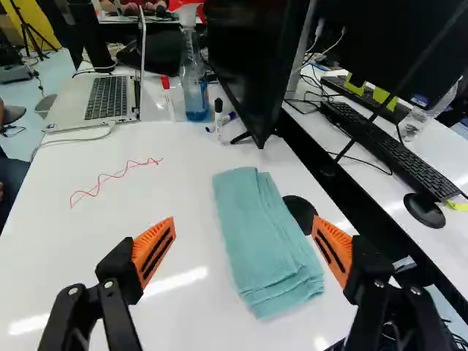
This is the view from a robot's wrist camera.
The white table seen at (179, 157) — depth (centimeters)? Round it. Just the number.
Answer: 42
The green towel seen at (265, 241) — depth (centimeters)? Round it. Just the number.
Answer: 28
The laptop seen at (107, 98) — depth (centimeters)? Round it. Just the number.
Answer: 53
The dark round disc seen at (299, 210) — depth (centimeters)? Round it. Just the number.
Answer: 36
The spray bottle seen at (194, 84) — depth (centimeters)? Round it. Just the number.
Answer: 45
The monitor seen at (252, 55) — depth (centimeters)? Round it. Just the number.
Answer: 35
